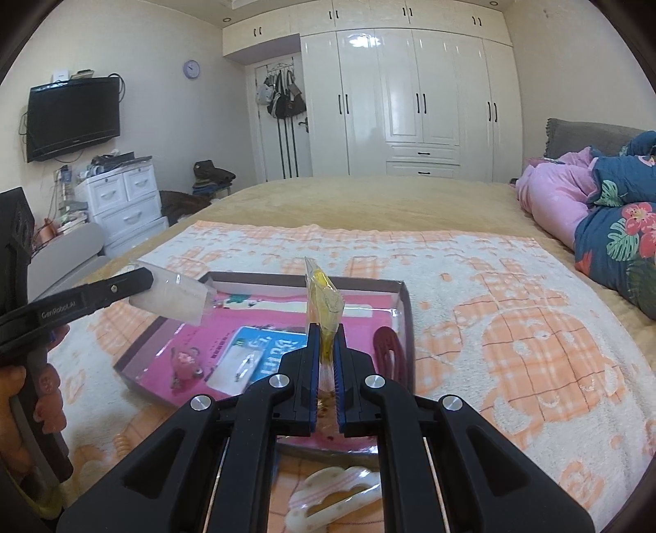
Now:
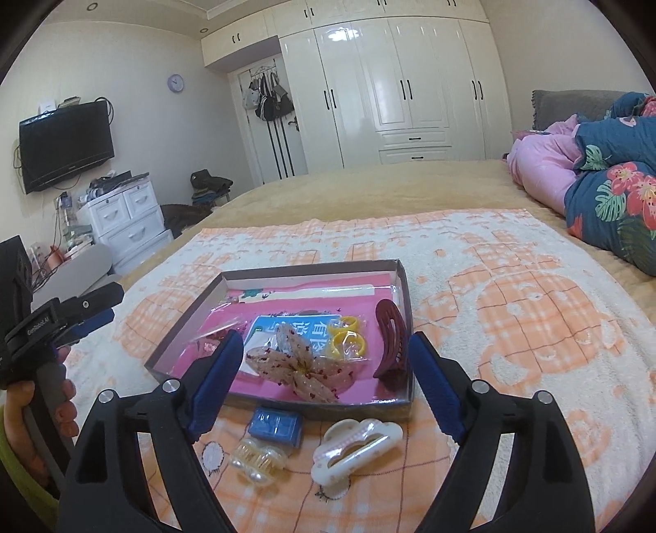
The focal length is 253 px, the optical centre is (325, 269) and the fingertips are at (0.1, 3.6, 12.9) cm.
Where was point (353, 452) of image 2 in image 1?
[335, 502]
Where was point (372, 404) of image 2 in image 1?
[363, 453]
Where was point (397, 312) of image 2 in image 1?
[397, 342]
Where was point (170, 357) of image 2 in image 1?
[142, 360]
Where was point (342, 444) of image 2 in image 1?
[323, 492]
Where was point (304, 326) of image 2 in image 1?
[291, 345]
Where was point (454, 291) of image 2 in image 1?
[459, 322]
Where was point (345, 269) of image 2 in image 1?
[343, 285]
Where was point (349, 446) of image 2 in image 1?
[331, 495]
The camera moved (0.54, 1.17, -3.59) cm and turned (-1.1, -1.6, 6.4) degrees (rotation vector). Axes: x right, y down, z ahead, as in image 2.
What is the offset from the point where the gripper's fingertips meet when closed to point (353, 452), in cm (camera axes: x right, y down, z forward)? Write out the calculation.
Match in image 1: (335, 502)
Lens distortion: too large to triangulate
Estimated depth ≈ 14.5 cm
Right of the camera ≈ 2.0 cm
Down from the camera ≈ 13.1 cm
Offset = (right, down, depth) - fingertips = (2.0, 13.1, 14.5) - (0.1, 3.6, 12.9) = (1.9, 9.5, 1.6) cm
Between the fingers? no
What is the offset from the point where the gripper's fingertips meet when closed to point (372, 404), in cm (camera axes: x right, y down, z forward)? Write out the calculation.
Match in image 1: (363, 453)
Lens distortion: too large to triangulate
Estimated depth ≈ 16.9 cm
Right of the camera ≈ 3.6 cm
Down from the camera ≈ 10.2 cm
Offset = (right, down, depth) - fingertips = (3.6, 10.2, 16.9) - (0.1, 3.6, 12.9) = (3.5, 6.6, 4.0) cm
Between the fingers? no
